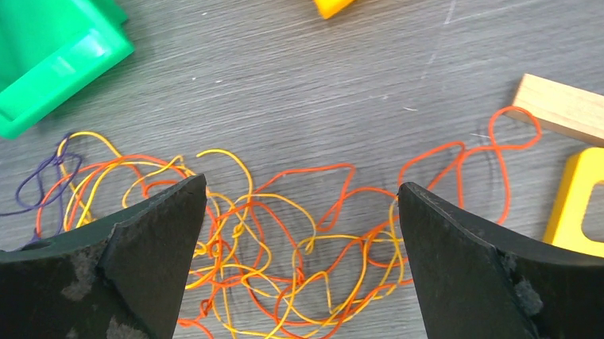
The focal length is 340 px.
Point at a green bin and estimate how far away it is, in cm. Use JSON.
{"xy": [48, 40], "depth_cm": 30.6}
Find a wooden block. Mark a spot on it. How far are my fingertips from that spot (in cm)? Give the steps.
Where the fingertips would meet: at (300, 188), depth ≈ 14.9 cm
Wooden block: at (582, 114), depth ≈ 19.7 cm
Forward = object depth − fingertip depth = 19.7 − 14.9 = 4.8 cm
Right of the fingertips ≈ 16.3 cm
Down from the fingertips ≈ -3.7 cm
Total distance = √(forward² + right² + down²) = √(4.8² + 16.3² + (-3.7)²) = 17.4 cm
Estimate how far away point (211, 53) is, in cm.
27.3
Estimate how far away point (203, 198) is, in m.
0.15
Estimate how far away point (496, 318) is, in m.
0.07
